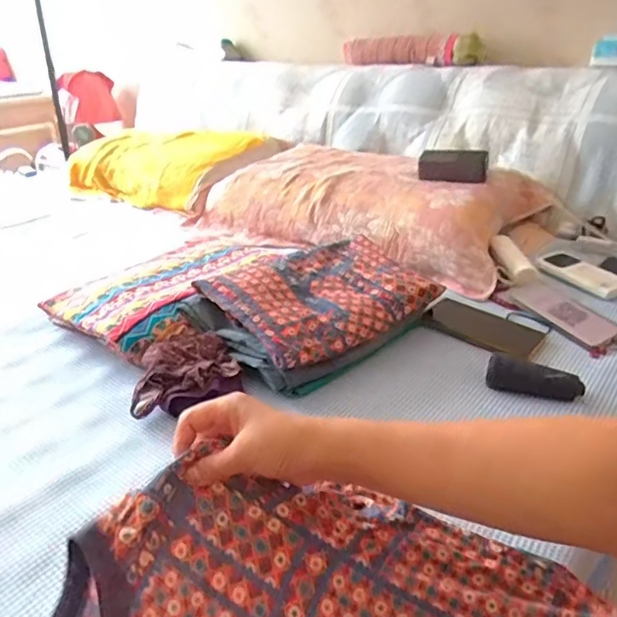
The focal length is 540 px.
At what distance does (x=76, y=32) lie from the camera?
2007 mm

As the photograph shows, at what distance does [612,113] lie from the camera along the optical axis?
1043mm

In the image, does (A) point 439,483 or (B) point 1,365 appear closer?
(A) point 439,483

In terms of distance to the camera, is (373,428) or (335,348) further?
(335,348)

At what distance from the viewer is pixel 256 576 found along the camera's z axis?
0.405 metres

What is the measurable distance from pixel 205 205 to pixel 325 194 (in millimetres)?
337

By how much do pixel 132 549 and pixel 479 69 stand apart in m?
1.270

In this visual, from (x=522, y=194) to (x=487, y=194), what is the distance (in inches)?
3.37

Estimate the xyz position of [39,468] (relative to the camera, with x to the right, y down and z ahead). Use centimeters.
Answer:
(-28.7, 17.1, 57.4)

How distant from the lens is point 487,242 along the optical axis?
1026 millimetres

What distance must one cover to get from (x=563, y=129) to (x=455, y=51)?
40.5cm

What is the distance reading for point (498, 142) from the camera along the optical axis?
1216mm

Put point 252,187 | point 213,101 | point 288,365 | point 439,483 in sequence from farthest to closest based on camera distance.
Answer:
point 213,101 → point 252,187 → point 288,365 → point 439,483

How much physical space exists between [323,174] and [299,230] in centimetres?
15.3

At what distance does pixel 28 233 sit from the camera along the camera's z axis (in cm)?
135.9

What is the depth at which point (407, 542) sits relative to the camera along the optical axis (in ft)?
1.448

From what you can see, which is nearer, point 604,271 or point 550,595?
point 550,595

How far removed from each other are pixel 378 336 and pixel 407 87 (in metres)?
0.840

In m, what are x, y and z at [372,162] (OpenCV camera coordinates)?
(0.143, -0.327, 1.201)

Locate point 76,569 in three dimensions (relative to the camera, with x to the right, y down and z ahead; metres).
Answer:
(-0.162, 0.182, 0.375)

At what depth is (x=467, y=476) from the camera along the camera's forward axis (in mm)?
369

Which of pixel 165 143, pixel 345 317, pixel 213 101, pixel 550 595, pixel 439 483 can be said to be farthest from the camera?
pixel 213 101

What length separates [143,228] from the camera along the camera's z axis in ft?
4.241
